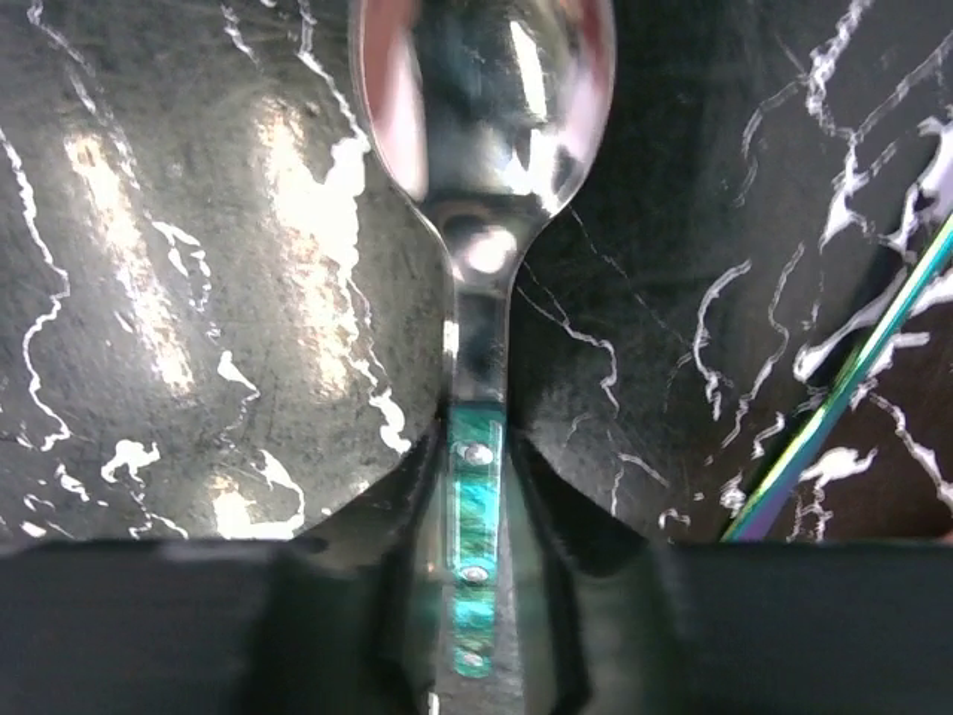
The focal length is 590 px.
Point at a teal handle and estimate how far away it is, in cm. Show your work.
Pixel: (478, 425)
Opposite edges: (449, 540), (498, 541)
Span in the image = sqrt((498 - 449)^2 + (541 - 540)^2) = 49 px
Actual span ≈ 1.2 cm
Distance = focal length * actual span / span in the image = 590 * 1.2 / 49 = 14.4 cm
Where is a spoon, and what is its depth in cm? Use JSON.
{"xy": [484, 96], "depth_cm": 9.2}
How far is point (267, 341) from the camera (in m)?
0.140
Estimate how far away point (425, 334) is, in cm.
13.7
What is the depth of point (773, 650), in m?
0.030
